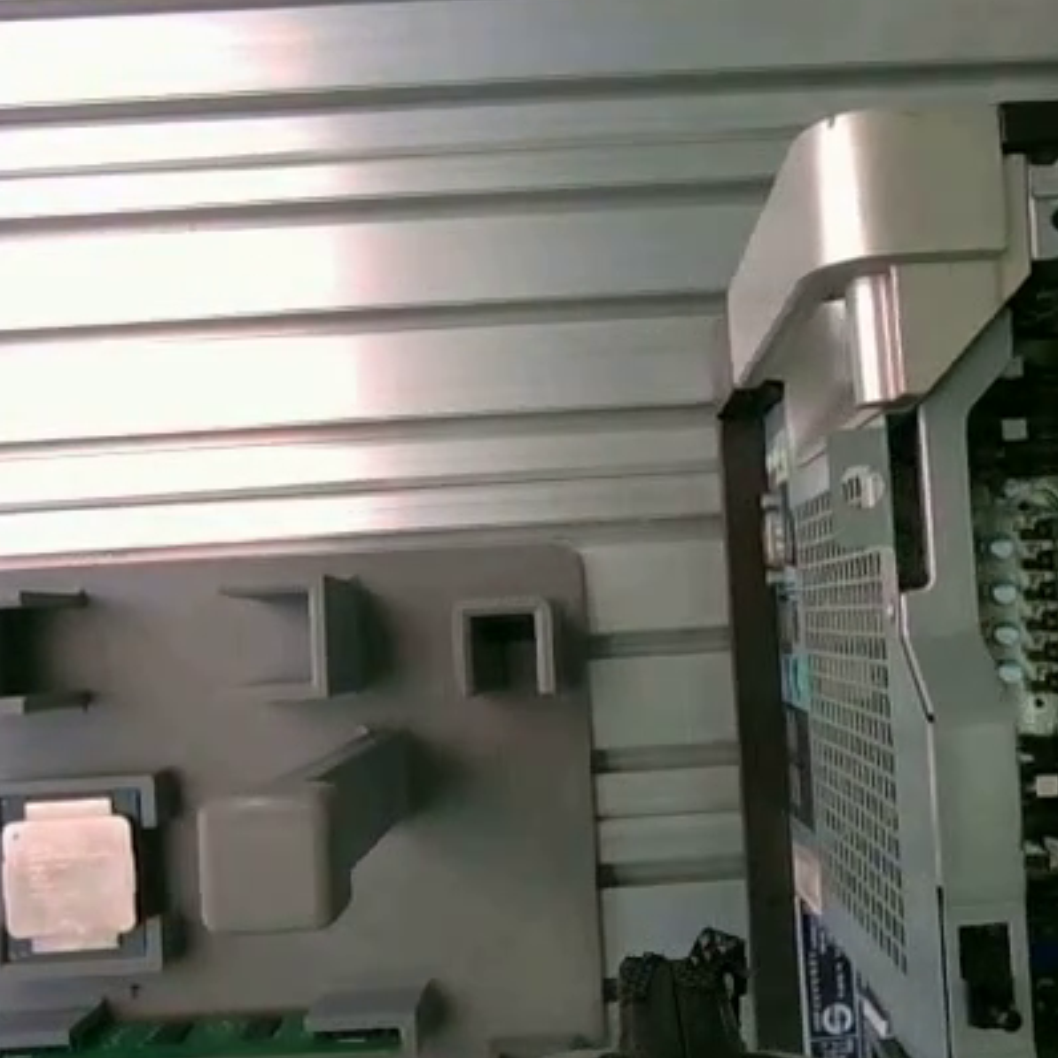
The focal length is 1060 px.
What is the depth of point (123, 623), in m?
0.36
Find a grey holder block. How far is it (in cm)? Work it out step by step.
Location: (283, 846)
Endpoints: (279, 780), (342, 912)
Apparent size = √((342 − 279)² + (912 − 780)²) = 146 px
Real size ≈ 3.1 cm
Depth = focal length × real size ÷ apparent size = 1060 × 3.1 ÷ 146 = 22.5 cm
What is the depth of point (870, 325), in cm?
20.9
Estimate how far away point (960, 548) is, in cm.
21.6
